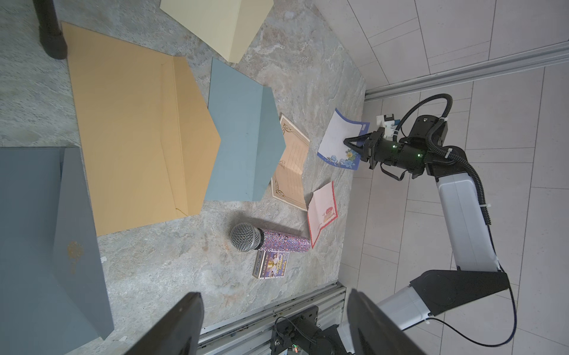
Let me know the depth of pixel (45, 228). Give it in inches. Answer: Around 8.2 inches.
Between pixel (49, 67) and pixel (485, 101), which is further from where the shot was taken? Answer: Pixel (485, 101) is further.
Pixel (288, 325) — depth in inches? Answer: The camera is 19.8 inches from pixel (288, 325).
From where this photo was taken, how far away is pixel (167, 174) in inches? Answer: About 11.3 inches.
